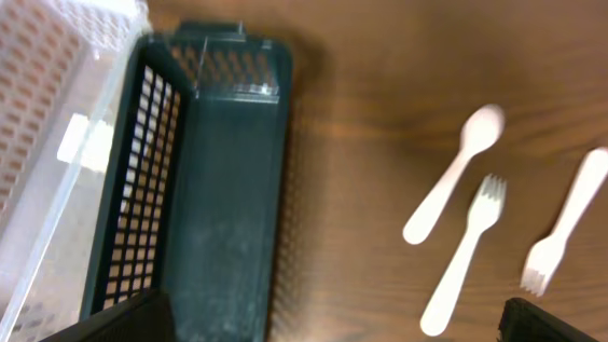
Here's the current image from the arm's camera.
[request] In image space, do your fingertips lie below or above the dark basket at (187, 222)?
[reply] Below
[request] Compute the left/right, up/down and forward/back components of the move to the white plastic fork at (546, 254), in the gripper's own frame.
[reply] 19.8 centimeters to the right / 11.6 centimeters down / 20.2 centimeters forward
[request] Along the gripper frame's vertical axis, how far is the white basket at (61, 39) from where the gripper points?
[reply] 6.7 centimeters up
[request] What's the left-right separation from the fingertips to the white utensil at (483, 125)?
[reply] 14.8 centimeters to the right
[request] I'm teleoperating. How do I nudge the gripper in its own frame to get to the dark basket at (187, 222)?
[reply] 14.2 centimeters to the left / 9.4 centimeters down / 22.0 centimeters forward
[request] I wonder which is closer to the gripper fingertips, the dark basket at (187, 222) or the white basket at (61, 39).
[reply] The dark basket
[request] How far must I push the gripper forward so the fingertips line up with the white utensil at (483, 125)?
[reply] 27.3 centimeters
